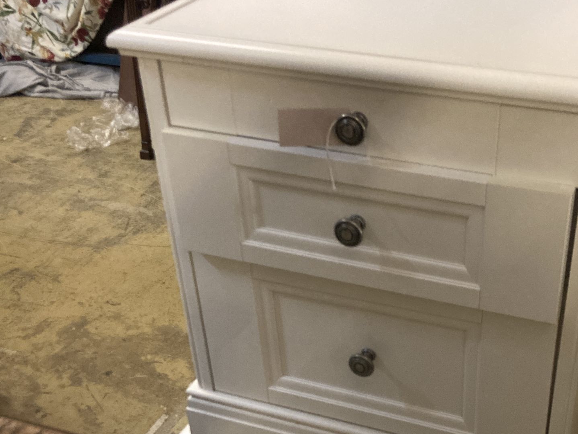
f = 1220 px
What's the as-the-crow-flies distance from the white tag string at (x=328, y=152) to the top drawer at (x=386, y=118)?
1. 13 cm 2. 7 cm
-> 2
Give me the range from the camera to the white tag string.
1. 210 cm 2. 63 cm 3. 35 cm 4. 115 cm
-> 4
